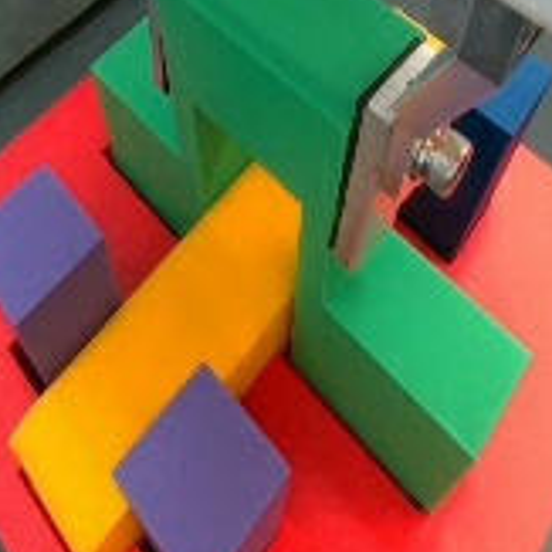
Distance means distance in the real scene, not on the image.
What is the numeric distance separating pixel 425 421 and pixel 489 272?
8.1cm

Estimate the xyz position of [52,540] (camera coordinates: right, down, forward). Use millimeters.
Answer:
(-71, 63, 165)

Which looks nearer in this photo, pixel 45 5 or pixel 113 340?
pixel 113 340

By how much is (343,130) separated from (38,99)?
25.6 cm

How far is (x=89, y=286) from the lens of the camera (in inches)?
6.03

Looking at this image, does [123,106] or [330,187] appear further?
[123,106]

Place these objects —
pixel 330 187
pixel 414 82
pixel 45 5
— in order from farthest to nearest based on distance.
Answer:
pixel 45 5, pixel 330 187, pixel 414 82

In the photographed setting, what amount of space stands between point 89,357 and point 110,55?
9.2cm

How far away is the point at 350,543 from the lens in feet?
0.564

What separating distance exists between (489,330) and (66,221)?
12.4 centimetres

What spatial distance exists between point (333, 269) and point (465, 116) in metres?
0.059

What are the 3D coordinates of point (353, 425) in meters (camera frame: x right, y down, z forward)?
(0.026, 0.038, 0.187)

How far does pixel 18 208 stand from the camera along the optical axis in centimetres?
14.7

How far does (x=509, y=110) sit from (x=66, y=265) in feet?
0.460

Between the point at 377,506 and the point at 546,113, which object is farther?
the point at 546,113

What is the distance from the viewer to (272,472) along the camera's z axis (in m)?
0.124

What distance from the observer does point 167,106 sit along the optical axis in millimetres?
189

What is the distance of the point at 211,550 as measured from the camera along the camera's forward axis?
11.7cm

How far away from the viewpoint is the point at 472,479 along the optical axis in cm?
18.3

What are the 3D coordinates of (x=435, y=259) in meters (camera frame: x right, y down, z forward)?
(0.062, -0.005, 0.214)

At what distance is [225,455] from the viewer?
125 mm

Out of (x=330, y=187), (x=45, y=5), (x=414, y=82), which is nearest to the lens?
(x=414, y=82)

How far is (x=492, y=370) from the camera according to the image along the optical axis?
154 millimetres
